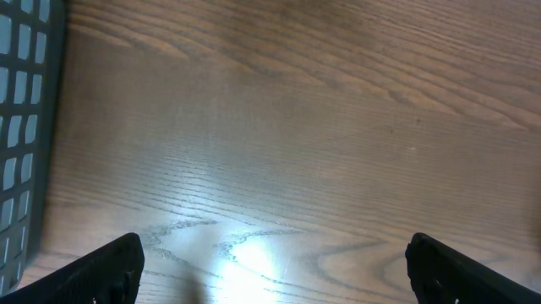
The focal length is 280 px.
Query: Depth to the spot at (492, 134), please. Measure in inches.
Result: 14.3 in
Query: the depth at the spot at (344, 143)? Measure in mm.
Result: 340 mm
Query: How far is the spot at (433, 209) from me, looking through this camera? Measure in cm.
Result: 36.8 cm
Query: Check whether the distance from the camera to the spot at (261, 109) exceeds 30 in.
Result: no
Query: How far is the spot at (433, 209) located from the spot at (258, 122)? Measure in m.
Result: 0.263 m
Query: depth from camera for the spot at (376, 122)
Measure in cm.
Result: 34.2 cm
